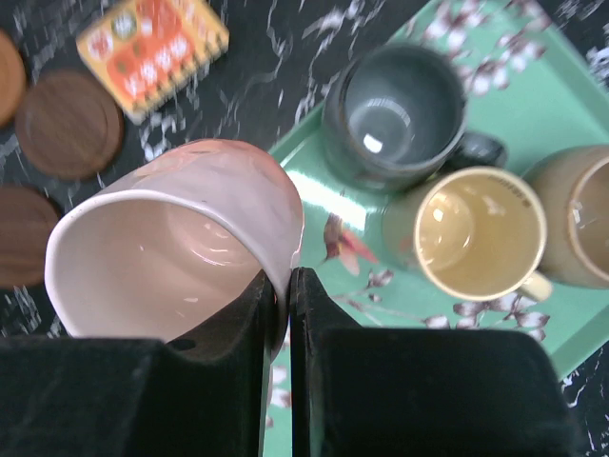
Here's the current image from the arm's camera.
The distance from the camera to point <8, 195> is 0.32 m.
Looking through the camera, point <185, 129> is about 0.32 m away.
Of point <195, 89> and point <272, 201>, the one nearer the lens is point <272, 201>.
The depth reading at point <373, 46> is 0.31 m.
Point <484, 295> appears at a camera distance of 0.23 m.
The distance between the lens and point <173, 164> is 0.13 m.
